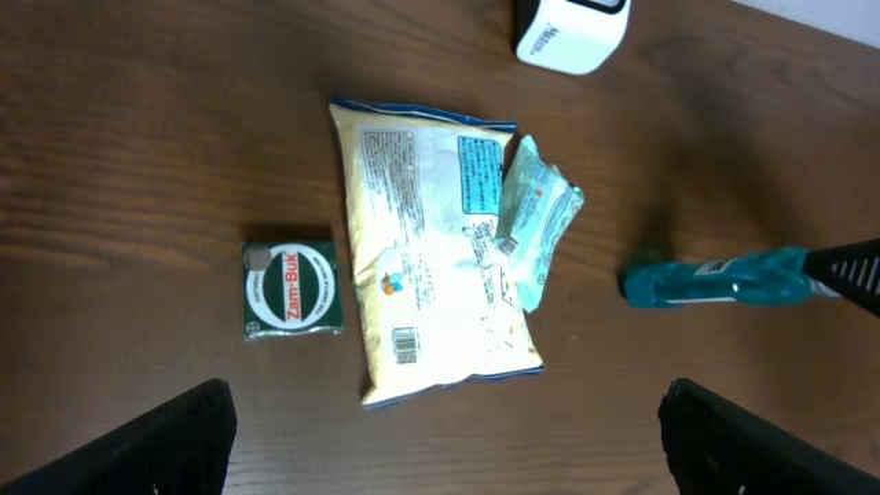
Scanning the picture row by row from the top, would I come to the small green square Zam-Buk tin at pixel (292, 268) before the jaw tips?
Yes

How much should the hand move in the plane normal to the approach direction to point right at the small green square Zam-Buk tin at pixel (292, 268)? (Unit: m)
Left 0.100m and down 0.069m

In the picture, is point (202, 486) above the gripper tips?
No

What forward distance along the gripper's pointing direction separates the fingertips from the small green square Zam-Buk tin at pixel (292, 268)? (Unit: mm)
187mm

